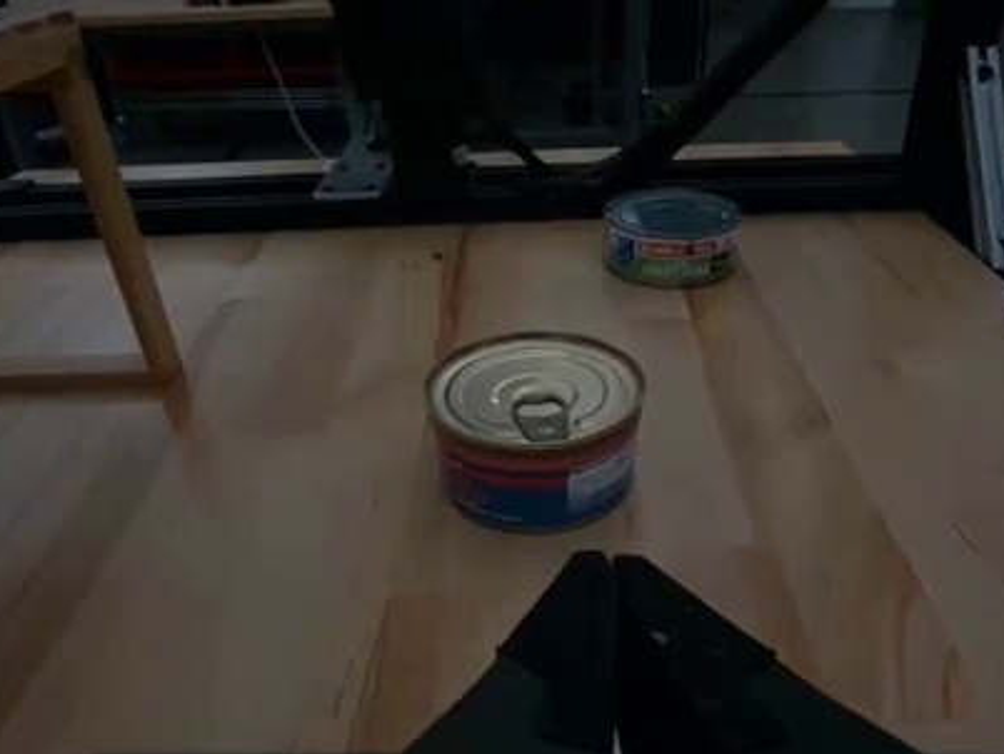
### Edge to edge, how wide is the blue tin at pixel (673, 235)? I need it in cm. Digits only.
8.0

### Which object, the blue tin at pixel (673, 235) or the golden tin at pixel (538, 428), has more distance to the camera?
blue tin

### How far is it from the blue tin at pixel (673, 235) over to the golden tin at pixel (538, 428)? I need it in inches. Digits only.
9.2

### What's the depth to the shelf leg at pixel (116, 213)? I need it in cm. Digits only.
36.1

